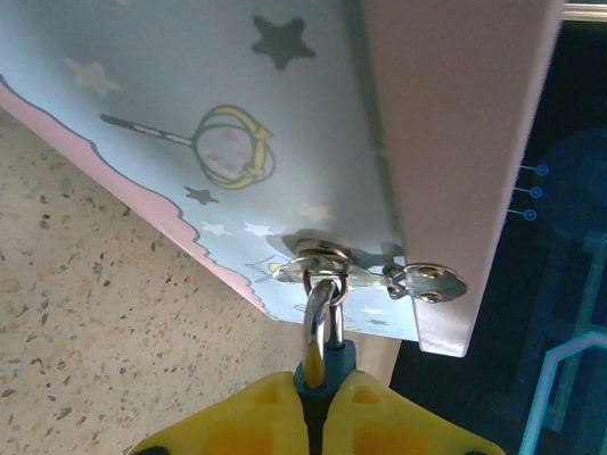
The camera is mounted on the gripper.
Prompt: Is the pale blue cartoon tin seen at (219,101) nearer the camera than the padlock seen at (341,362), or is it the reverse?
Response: pale blue cartoon tin

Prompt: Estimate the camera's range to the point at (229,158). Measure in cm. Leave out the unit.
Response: 7.3

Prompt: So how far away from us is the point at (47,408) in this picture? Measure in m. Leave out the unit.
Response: 0.117

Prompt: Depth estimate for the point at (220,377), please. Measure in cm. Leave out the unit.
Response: 19.5

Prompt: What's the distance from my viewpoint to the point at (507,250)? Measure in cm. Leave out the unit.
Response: 68.7

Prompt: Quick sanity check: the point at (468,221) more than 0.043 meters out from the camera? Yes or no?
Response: Yes

